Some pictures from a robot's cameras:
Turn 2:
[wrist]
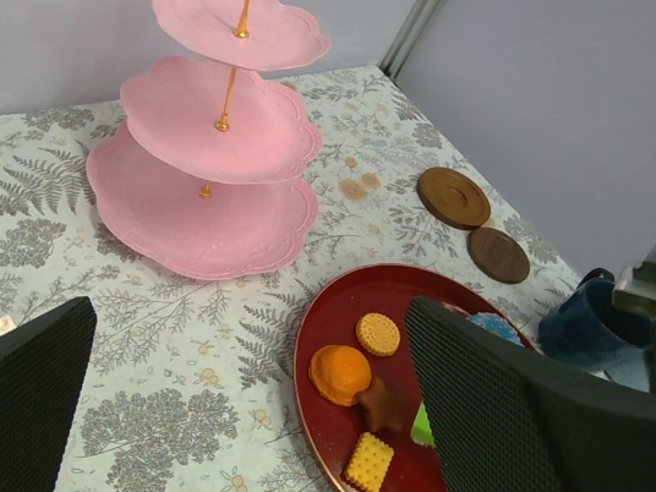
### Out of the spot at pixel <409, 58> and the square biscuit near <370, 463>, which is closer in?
The square biscuit near <370, 463>

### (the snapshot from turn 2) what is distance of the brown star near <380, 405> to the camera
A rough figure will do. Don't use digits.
Twenty inches

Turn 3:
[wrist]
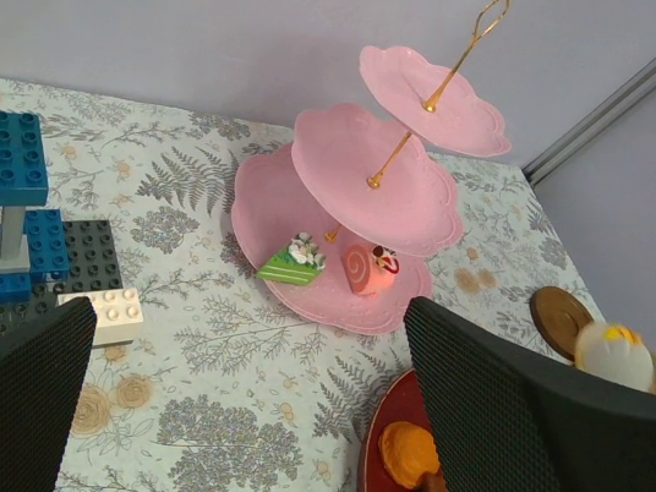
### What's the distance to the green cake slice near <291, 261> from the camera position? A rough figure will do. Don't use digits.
Twenty-one inches

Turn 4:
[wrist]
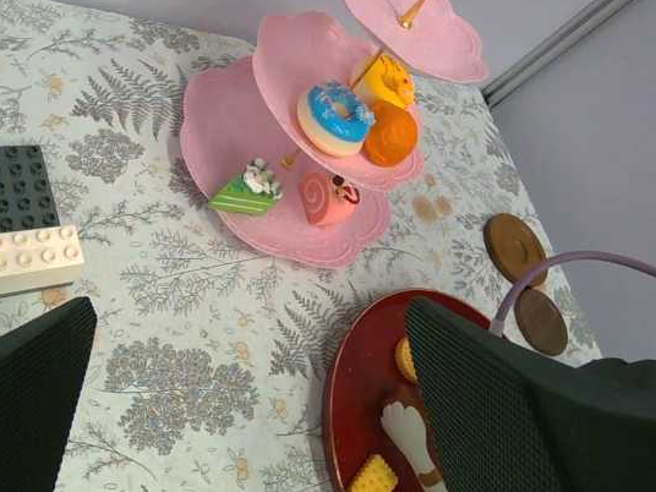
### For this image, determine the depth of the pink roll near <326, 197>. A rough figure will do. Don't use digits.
Twenty-one inches

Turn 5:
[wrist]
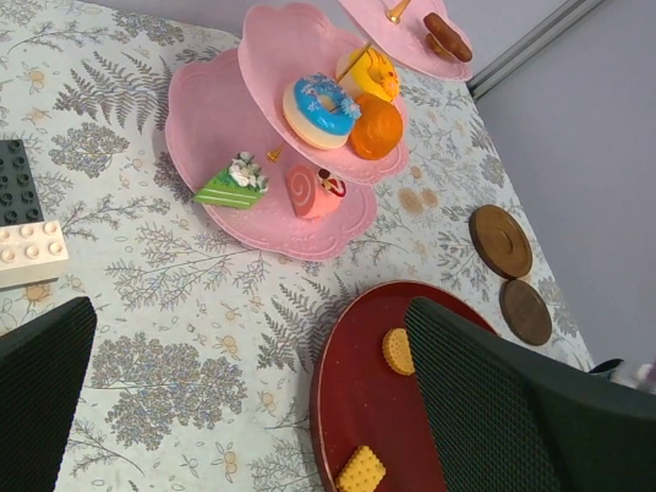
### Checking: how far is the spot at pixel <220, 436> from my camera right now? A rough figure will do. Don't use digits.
Seventeen inches

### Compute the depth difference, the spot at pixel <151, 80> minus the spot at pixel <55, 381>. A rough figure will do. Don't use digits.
Sixteen inches

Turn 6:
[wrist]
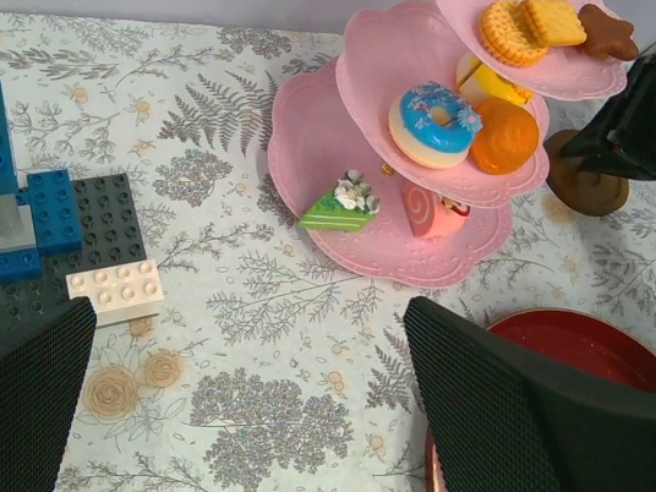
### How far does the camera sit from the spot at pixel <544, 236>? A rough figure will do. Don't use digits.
Twenty-three inches

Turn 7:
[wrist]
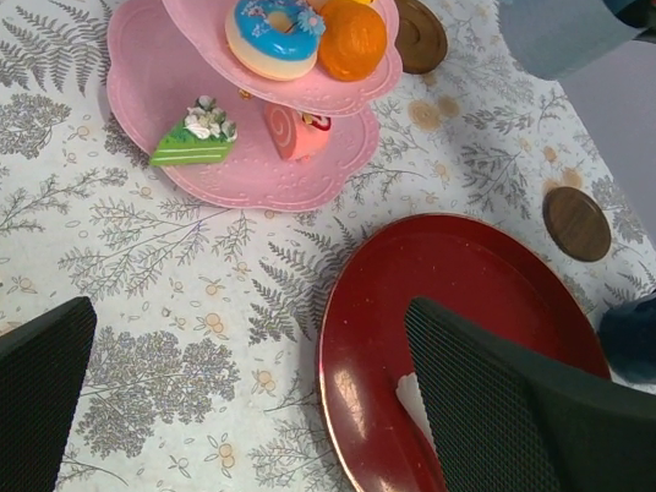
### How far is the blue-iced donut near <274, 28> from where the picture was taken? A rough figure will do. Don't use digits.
Fourteen inches

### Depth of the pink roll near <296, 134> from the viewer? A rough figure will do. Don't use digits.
Eighteen inches

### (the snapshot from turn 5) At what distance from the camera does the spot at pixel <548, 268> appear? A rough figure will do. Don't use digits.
Thirty-two inches

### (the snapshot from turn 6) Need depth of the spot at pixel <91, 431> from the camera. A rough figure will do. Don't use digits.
Fourteen inches

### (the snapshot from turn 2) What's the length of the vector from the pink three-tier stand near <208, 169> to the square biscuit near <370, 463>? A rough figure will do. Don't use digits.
Twelve inches

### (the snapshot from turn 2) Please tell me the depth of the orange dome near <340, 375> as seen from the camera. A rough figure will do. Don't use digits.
Twenty inches

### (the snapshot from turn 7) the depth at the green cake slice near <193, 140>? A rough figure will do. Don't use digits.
Sixteen inches

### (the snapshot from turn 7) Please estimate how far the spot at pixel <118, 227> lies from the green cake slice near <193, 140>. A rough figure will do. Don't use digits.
Four inches

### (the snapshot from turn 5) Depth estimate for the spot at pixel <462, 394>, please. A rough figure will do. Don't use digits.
Five inches

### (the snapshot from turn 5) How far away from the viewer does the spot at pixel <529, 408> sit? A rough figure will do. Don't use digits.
Four inches

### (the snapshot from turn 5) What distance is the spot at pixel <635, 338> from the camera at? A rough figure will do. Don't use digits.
Thirty-two inches

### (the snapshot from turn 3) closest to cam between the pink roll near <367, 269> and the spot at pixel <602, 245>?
The pink roll near <367, 269>

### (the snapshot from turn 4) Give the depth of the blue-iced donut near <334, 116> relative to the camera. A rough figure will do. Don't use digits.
Eighteen inches

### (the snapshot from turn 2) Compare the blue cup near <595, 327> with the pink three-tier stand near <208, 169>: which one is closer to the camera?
The pink three-tier stand

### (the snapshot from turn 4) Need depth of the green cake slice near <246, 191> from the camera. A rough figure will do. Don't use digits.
Nineteen inches

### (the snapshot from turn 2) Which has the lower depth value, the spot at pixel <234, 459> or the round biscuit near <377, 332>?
The spot at pixel <234, 459>

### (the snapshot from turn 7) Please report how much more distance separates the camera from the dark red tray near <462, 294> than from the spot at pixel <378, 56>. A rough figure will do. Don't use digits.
Five inches

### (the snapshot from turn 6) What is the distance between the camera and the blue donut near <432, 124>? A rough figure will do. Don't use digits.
Sixteen inches

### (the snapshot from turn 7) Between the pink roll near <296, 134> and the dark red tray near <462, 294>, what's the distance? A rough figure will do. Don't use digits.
Nine inches

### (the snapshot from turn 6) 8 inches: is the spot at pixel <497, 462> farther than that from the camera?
No

